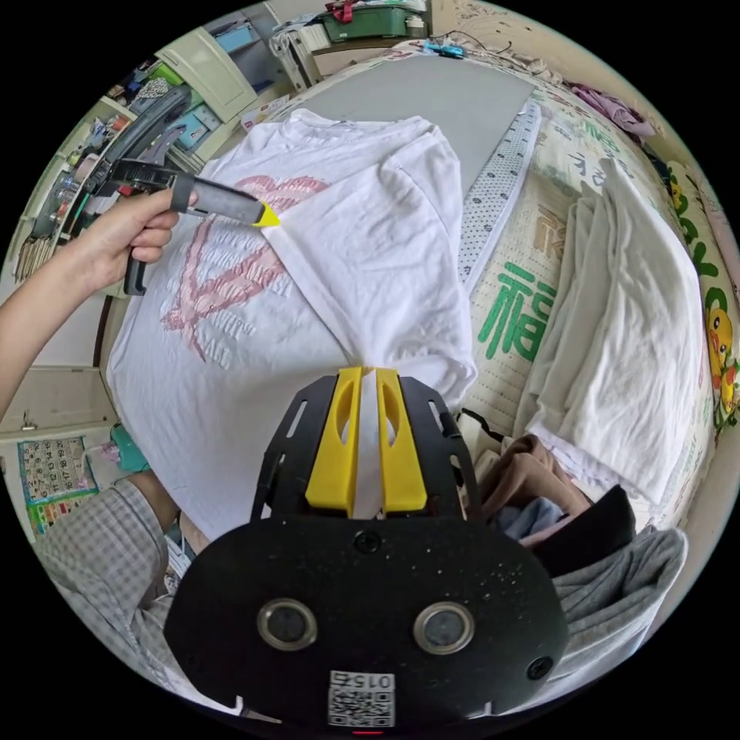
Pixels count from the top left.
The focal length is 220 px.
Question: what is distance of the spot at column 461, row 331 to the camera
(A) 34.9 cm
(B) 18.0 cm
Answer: B

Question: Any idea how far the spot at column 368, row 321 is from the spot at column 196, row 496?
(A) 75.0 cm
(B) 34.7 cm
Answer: B

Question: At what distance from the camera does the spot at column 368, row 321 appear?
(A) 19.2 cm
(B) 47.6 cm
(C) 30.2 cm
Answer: A

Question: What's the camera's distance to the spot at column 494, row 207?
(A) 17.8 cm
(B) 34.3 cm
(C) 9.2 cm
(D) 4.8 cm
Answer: A

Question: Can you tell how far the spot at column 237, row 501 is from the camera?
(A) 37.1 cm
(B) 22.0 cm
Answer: B

